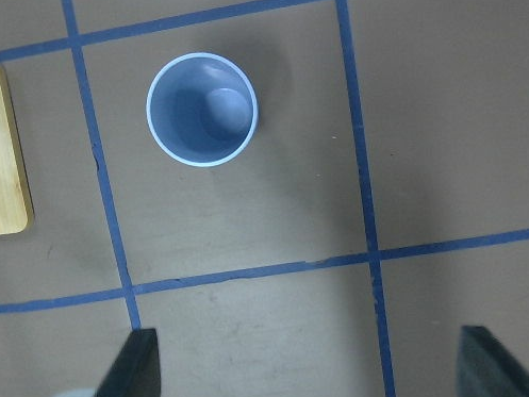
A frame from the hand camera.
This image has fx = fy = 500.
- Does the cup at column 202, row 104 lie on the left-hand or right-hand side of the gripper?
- left
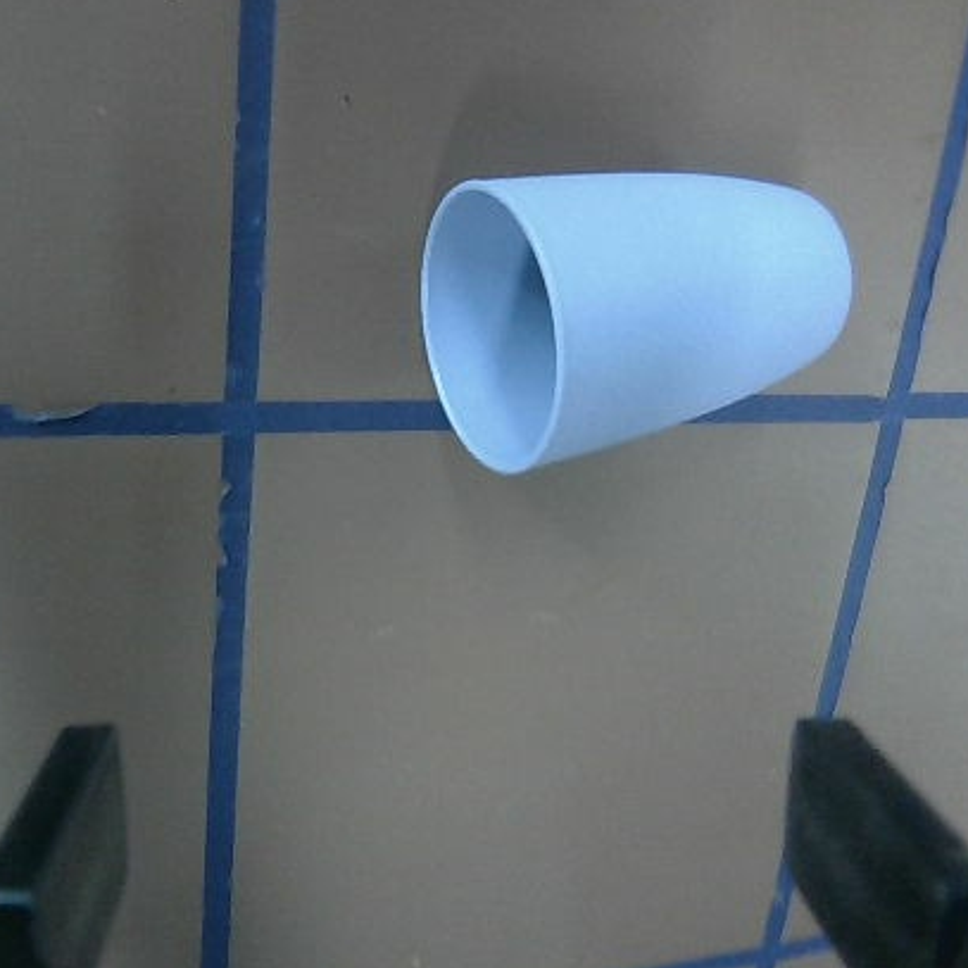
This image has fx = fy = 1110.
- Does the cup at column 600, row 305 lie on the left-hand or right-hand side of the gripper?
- right
